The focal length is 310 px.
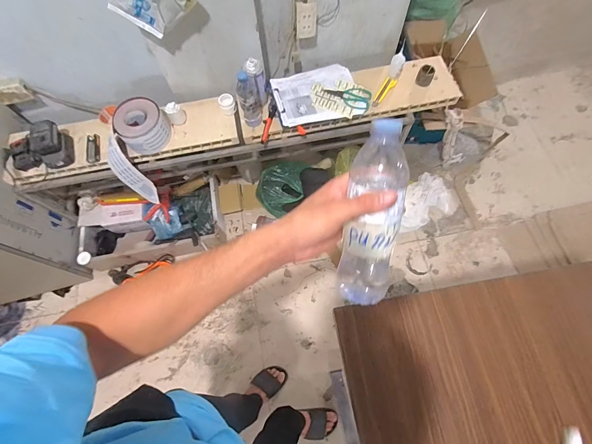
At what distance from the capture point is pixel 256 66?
1.024m

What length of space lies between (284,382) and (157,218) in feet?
2.960

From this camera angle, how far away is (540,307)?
0.558m

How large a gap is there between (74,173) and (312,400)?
49.22 inches

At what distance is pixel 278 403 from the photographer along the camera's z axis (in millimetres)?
1256

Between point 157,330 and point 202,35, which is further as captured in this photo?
point 202,35

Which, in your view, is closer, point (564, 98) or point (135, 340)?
point (135, 340)

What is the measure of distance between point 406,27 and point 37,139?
166.9 cm

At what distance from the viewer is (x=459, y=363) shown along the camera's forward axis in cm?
53.4

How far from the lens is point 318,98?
3.678ft

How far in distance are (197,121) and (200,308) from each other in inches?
39.30

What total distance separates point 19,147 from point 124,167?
0.338 m

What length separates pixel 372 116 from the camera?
3.754 feet

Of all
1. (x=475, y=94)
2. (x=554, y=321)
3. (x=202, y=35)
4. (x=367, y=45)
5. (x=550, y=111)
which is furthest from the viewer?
(x=550, y=111)

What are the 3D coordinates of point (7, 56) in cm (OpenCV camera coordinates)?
(-99.7, -57.4, 107.3)

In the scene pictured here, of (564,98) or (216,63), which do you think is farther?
(564,98)

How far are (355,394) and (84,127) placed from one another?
1.230 meters

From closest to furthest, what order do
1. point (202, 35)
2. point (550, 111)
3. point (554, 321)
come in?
1. point (554, 321)
2. point (202, 35)
3. point (550, 111)

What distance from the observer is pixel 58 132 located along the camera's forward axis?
1.063 metres

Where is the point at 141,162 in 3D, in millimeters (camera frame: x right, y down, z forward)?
(-565, -219, 1134)

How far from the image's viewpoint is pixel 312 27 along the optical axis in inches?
43.79

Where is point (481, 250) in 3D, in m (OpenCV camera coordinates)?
(0.851, 0.132, 1.424)

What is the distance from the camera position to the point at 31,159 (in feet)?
3.447
